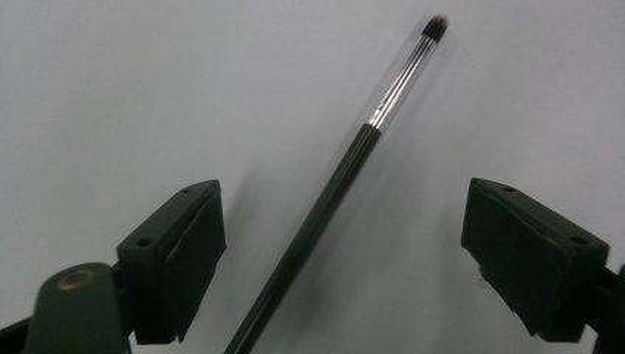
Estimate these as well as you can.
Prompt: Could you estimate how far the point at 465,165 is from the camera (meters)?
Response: approx. 0.121 m

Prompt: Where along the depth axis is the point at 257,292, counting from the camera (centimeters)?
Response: approx. 11.5 cm

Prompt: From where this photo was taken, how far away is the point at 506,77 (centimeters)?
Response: approx. 12.5 cm

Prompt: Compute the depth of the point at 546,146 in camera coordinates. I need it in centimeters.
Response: approx. 12.3 cm

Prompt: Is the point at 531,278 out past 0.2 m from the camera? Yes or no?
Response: no

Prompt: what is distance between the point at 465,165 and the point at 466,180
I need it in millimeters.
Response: approx. 6 mm

